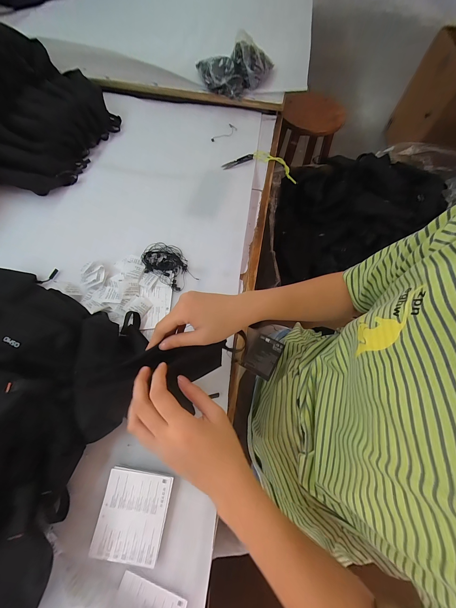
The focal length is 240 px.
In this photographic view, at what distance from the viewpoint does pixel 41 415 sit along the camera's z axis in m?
0.316

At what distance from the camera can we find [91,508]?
1.146 feet

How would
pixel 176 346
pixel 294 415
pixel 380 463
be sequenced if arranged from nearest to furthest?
pixel 380 463, pixel 176 346, pixel 294 415

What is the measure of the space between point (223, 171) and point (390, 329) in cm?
56.6

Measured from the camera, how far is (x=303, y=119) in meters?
1.044

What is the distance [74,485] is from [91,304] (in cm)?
29.0

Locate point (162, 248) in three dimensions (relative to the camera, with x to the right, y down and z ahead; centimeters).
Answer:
(-14.5, -12.3, 52.7)

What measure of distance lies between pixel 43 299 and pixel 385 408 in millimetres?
510

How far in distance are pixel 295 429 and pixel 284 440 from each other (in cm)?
2.2

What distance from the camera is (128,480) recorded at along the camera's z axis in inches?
13.69

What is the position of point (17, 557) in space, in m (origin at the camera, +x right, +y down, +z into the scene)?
(-0.228, 0.275, 0.257)

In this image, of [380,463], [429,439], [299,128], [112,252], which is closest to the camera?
[429,439]

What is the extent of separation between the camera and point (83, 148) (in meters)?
0.628

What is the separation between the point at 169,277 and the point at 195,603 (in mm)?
492

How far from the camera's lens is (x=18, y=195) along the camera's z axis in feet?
1.816

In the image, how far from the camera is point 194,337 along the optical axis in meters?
0.292

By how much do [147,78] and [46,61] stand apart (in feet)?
0.944

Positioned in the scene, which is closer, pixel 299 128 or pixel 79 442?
pixel 79 442

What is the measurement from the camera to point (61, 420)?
12.92 inches

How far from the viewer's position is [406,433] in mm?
199

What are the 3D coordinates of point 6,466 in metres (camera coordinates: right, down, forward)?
(-0.262, 0.193, 0.282)

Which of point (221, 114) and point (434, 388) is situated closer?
point (434, 388)

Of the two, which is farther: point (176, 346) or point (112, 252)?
point (112, 252)
